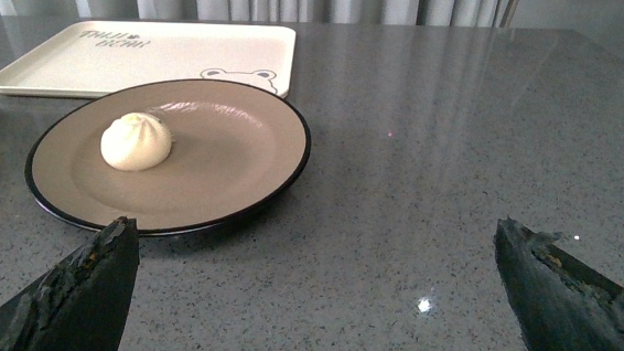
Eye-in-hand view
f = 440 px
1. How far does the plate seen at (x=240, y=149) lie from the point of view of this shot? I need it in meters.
Approximately 0.390m
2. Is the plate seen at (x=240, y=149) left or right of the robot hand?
Left
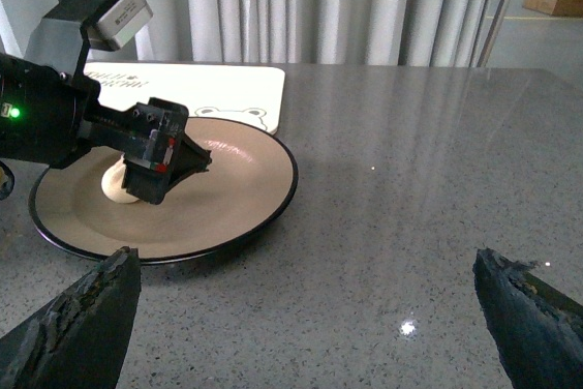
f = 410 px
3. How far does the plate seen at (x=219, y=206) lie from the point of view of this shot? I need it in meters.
Approximately 0.361m
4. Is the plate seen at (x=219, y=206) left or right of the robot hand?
Left
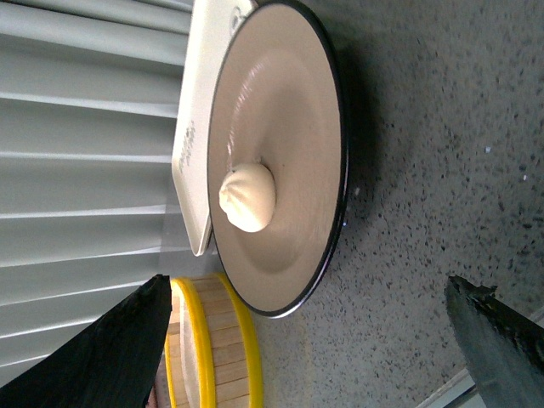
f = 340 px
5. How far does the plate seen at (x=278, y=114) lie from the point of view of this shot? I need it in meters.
Approximately 0.268m
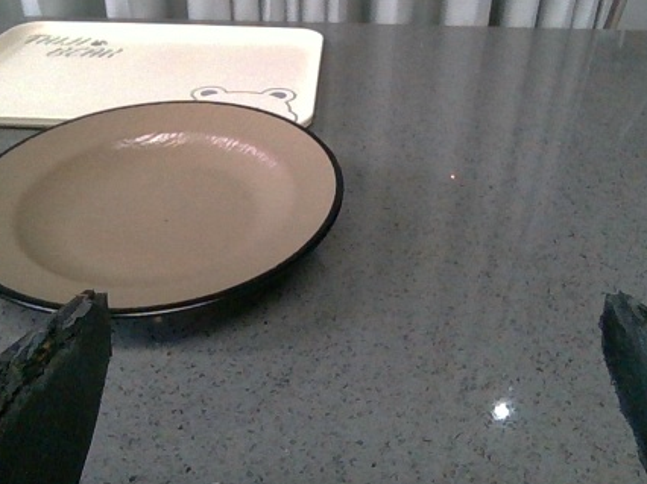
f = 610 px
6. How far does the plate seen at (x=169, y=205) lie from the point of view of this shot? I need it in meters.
Approximately 0.385m
